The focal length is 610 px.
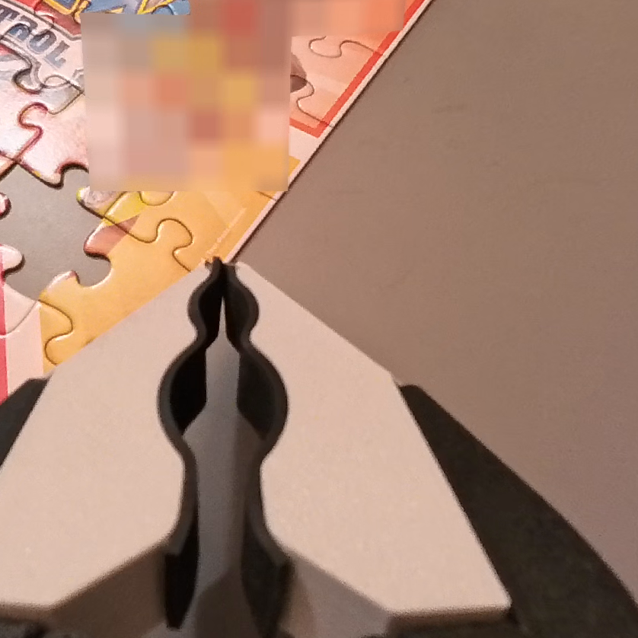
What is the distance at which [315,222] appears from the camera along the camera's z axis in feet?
0.605

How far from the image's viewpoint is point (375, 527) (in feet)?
0.243

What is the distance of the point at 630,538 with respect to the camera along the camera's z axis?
15.9 centimetres

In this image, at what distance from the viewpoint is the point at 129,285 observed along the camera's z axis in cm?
17.0

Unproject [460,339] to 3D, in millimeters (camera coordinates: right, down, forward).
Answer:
(36, 6, 174)

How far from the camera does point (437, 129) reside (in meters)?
0.201

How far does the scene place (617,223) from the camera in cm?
19.3

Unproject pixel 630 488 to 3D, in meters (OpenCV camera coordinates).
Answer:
(0.074, 0.042, 0.163)

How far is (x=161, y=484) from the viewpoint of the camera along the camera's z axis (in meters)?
0.075

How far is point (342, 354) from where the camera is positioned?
4.04 inches

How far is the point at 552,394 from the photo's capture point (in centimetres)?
17.1

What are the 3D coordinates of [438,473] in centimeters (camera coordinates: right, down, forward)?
(1.4, 2.0, 8.2)
